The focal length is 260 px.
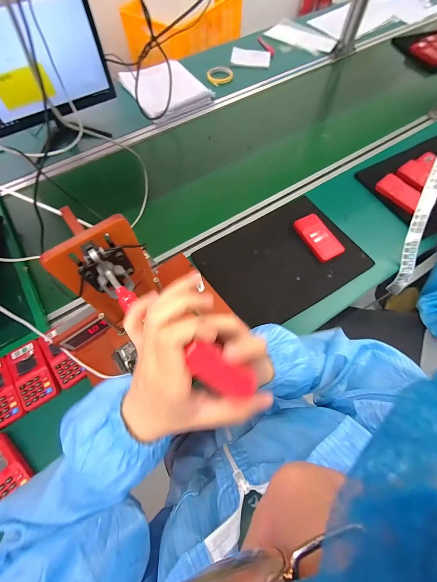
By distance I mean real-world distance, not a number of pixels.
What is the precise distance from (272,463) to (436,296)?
0.609m

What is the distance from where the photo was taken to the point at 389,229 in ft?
2.042

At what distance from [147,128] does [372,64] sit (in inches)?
39.09

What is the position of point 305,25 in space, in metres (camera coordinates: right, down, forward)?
(0.361, -1.100, 1.058)

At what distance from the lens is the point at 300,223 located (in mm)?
618

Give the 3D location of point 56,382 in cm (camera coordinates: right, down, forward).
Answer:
(-30.2, 17.1, 47.6)

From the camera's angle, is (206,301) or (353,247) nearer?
(206,301)

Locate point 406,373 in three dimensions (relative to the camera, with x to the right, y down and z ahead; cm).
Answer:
(22.9, 10.1, 31.1)

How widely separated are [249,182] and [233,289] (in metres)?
0.712

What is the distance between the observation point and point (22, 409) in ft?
1.497

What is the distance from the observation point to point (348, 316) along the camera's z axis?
818 mm

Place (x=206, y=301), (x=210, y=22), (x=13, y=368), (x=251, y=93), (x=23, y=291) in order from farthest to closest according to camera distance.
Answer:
1. (x=210, y=22)
2. (x=251, y=93)
3. (x=23, y=291)
4. (x=13, y=368)
5. (x=206, y=301)

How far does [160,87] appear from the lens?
0.840 meters

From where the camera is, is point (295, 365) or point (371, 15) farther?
point (371, 15)

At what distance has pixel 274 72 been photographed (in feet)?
3.047

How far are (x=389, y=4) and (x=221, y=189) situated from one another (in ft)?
3.513

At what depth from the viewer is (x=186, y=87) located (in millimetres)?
821

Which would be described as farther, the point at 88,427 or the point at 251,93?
the point at 251,93

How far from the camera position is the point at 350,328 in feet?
2.665

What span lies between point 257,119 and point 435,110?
0.575 m

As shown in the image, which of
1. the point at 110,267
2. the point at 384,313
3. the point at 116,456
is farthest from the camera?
the point at 384,313

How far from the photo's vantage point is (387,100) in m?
0.965

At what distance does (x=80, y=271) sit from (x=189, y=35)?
1814mm
